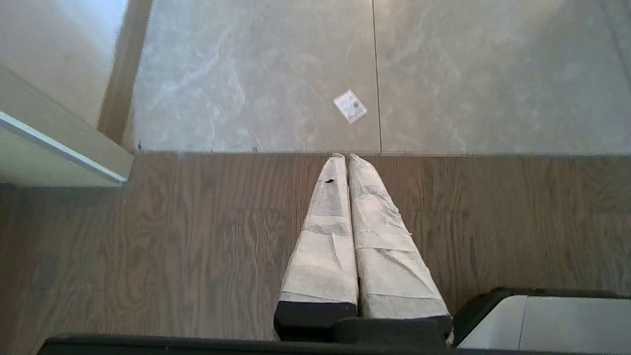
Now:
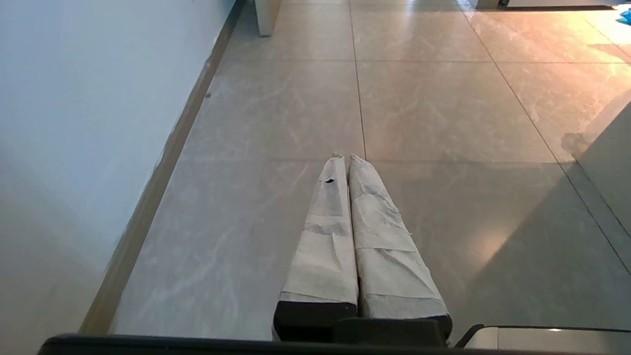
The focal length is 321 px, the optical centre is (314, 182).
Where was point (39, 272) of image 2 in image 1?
[49, 32]
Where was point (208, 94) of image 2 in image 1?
out of view
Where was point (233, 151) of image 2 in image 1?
out of view
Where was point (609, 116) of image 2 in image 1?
out of view
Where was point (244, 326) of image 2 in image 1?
[252, 109]
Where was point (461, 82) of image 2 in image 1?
out of view
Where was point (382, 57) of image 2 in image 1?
out of view
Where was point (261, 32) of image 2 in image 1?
out of view
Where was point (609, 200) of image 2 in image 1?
out of view
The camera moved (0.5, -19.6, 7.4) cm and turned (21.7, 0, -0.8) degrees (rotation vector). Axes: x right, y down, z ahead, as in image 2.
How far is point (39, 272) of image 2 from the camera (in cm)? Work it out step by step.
Same point in image 1: (49, 32)
Lens distortion: small
With the camera's turn undone = (49, 32) rotated by (-21.7, 0, 0.8) degrees = (75, 160)
Shift in y = 160 - 272 = -112 px
Pixels from centre = 160 - 182 = -22 px
Depth = (focal length * move down - pixels from centre * move ahead) / shift = (321 * (-19.6) - (-22) * 7.4) / (-112) = (-6291.6 - (-162.8)) / (-112) = -6128.8 / (-112) = 54.7 cm
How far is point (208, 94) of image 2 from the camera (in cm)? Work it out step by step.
Same point in image 1: out of view, so can't triangulate
Depth by eye ~ 124.6 cm
